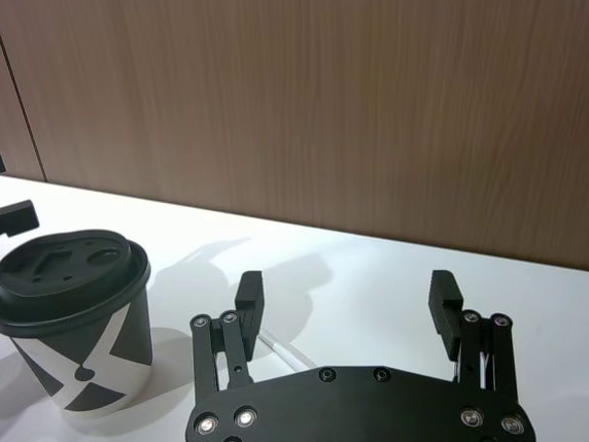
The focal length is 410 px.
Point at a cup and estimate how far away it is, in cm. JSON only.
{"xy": [77, 330], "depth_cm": 22.3}
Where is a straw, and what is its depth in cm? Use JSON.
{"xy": [280, 349], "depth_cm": 31.9}
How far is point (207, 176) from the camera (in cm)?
51.5
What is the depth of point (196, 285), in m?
0.39
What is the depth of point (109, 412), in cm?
26.8
